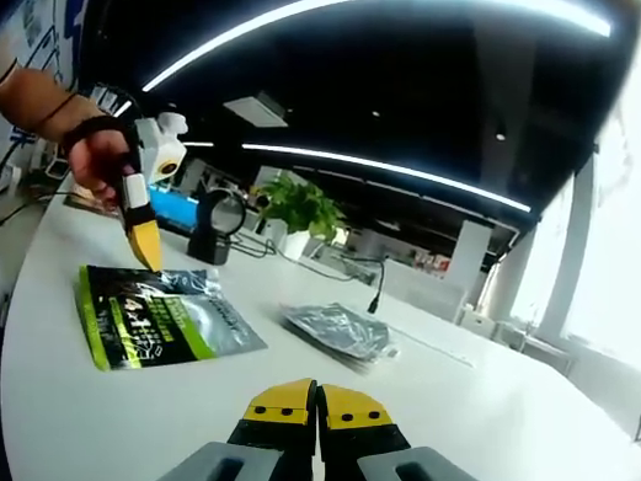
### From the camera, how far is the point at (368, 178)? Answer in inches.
184 in.

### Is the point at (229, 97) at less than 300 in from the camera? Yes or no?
Yes.

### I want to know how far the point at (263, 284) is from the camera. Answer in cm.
45 cm.

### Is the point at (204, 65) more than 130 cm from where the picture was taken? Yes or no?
Yes.

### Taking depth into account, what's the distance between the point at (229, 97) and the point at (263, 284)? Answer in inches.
178 in.

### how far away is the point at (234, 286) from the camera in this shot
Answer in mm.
374 mm.

